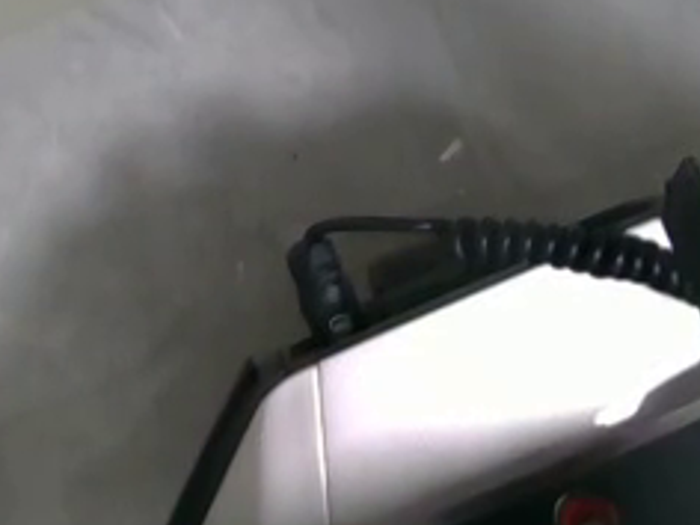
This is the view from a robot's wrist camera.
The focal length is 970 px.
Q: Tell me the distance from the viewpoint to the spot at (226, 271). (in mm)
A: 645mm
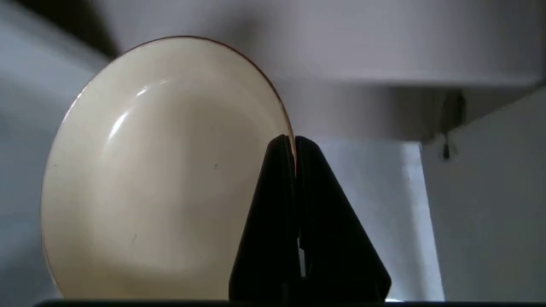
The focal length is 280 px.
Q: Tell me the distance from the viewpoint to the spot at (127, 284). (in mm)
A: 159mm
